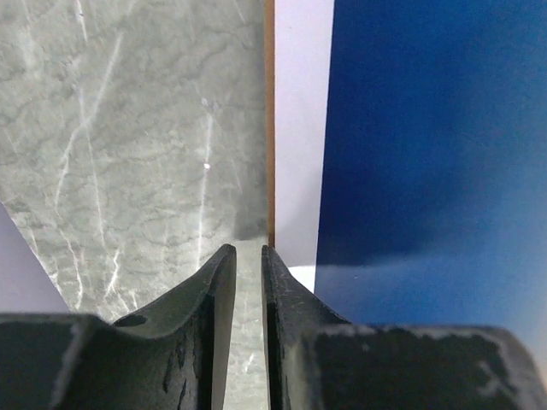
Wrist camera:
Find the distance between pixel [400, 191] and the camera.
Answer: Around 0.127m.
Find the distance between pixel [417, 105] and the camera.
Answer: Around 0.110m.
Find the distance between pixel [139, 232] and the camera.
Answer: Around 0.172m.
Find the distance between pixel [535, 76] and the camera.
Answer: Around 0.100m.
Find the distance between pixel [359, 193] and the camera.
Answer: Around 0.130m.
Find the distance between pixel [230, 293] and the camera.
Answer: Around 0.129m.
